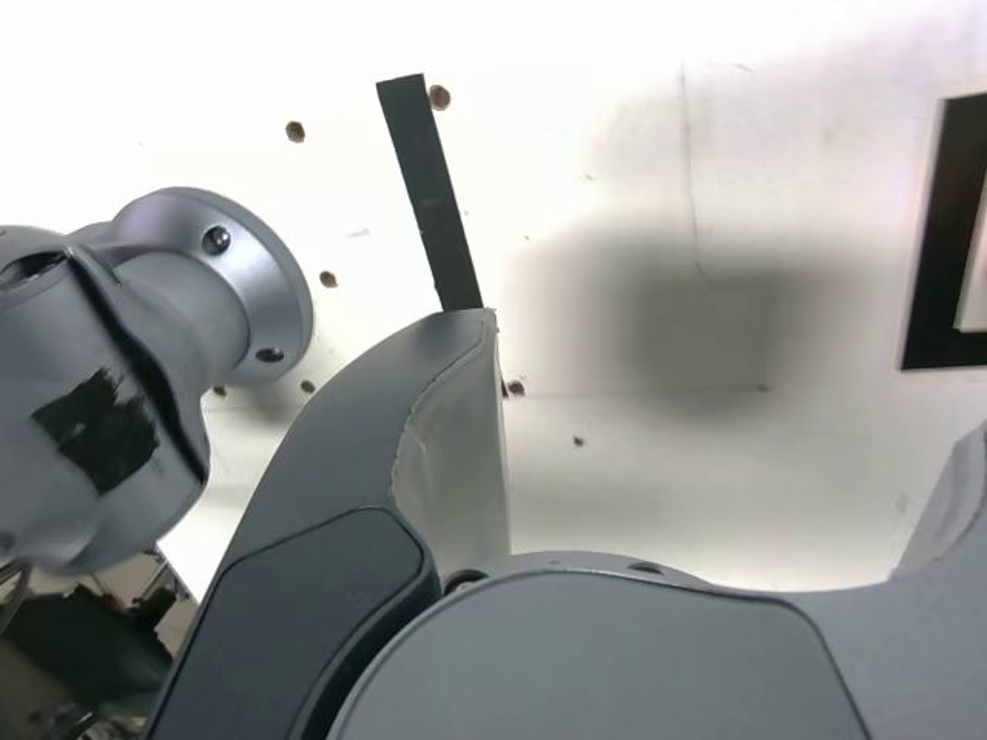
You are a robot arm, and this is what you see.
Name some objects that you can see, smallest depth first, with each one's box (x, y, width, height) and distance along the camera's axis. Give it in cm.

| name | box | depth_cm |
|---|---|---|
| black tape strip | [32, 368, 128, 127] | 21.1 |
| black tape strip | [378, 74, 105, 237] | 23.2 |
| black tape strip | [902, 94, 85, 276] | 23.8 |

